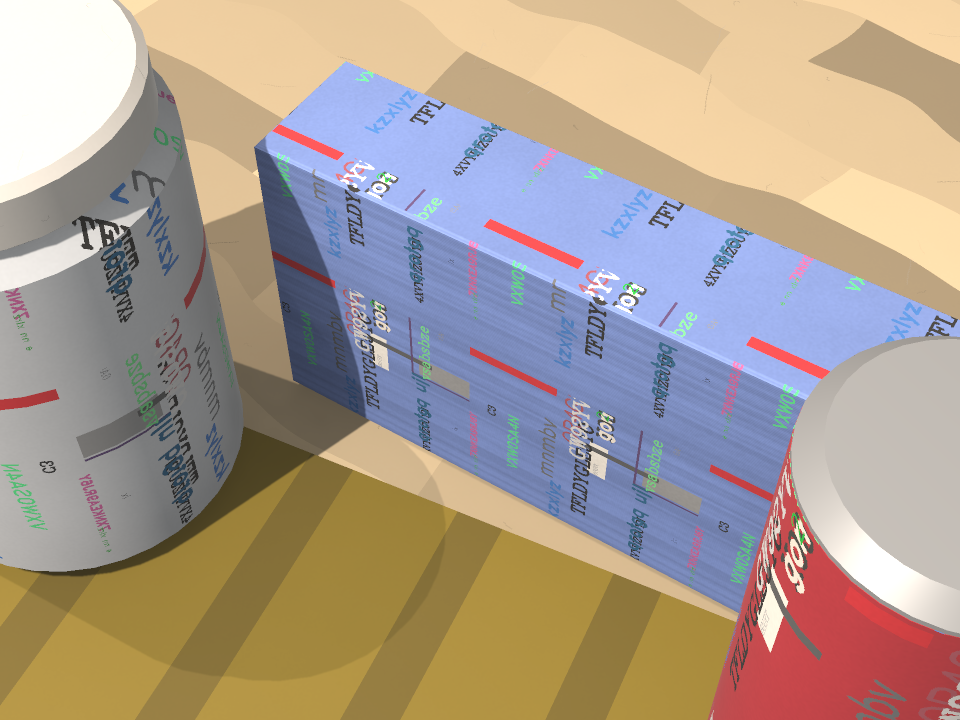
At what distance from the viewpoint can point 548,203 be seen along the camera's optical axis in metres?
0.300

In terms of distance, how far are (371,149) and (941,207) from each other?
7.76 inches

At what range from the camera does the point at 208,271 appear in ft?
1.035

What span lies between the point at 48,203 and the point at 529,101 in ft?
0.738

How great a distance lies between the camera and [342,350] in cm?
35.3

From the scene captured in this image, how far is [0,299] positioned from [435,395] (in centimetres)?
11.4

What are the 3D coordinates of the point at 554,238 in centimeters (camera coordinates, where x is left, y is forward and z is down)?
(-1.6, 29.4, -2.5)

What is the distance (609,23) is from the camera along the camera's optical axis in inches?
18.79

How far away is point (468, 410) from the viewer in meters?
0.339

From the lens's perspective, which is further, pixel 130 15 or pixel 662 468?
pixel 662 468

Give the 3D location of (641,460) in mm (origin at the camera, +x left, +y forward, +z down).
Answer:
(-36, 313, 22)

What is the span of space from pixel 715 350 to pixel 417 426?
105 mm

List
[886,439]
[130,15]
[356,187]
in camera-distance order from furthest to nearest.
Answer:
[356,187]
[130,15]
[886,439]

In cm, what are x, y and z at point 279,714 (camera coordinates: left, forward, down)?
(4.6, 31.9, 8.0)

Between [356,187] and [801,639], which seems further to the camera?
[356,187]

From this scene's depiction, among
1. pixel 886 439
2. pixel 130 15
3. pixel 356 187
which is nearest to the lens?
pixel 886 439

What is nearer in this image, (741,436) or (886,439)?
(886,439)

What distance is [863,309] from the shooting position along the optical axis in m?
0.281

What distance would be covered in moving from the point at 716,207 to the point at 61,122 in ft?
0.722

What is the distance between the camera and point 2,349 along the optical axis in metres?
0.272

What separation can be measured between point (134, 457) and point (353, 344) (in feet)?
0.206

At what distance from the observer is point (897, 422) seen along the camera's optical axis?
0.204m

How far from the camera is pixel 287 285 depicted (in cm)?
34.6
